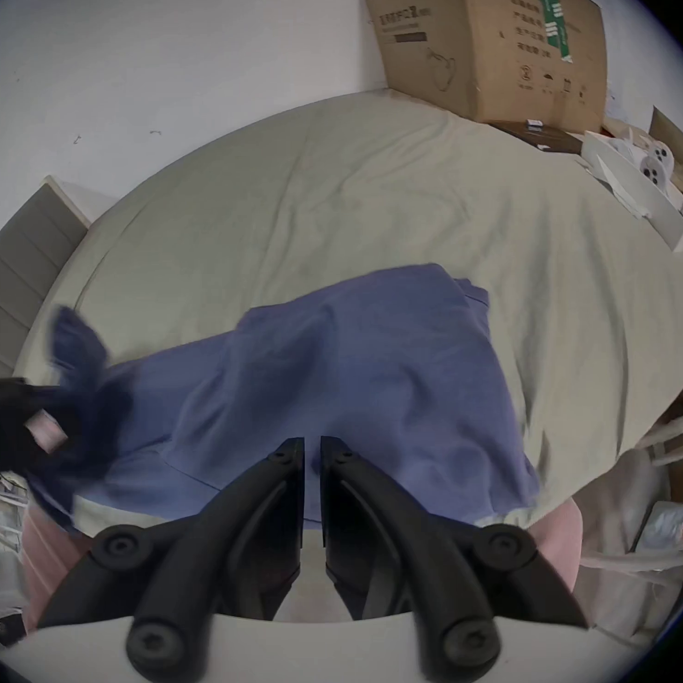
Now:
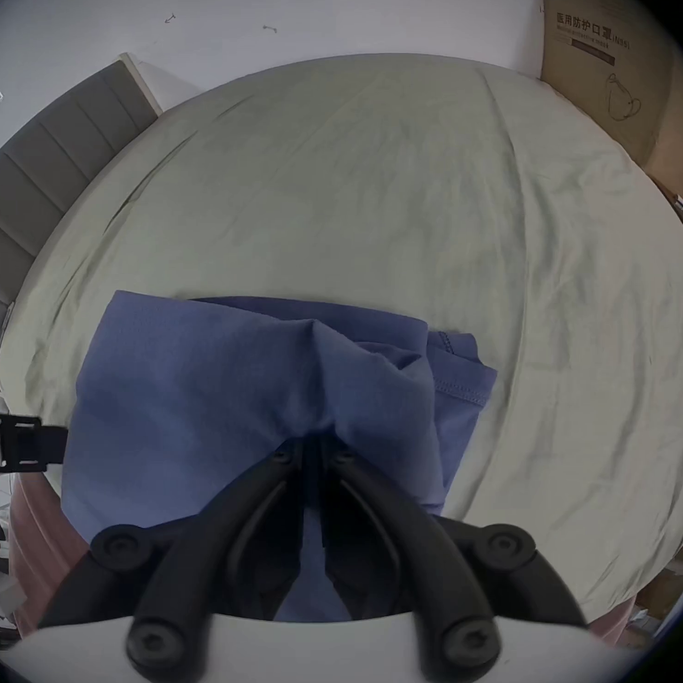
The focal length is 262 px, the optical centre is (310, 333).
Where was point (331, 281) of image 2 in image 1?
[162, 330]
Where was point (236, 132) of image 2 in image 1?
[132, 243]
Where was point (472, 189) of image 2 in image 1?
[243, 241]
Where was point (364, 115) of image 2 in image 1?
[201, 207]
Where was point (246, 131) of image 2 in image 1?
[137, 242]
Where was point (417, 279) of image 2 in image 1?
[197, 313]
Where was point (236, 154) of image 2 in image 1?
[131, 263]
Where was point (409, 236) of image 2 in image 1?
[198, 291]
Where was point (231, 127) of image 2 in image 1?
[130, 239]
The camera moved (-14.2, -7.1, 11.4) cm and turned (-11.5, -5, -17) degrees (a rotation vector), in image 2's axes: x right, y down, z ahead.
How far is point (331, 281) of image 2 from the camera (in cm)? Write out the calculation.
Same point in image 1: (162, 330)
Lens distortion: too large to triangulate
Estimated depth ≈ 15.7 cm
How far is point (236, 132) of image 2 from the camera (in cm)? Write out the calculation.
Same point in image 1: (132, 243)
Lens distortion: too large to triangulate
Estimated depth ≈ 30.5 cm
